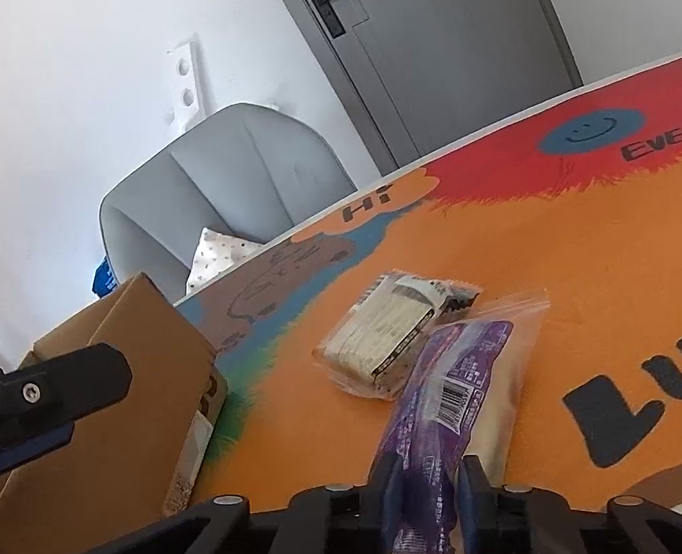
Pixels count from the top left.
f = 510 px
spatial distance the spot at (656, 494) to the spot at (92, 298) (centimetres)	246.7
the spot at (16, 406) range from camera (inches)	3.8
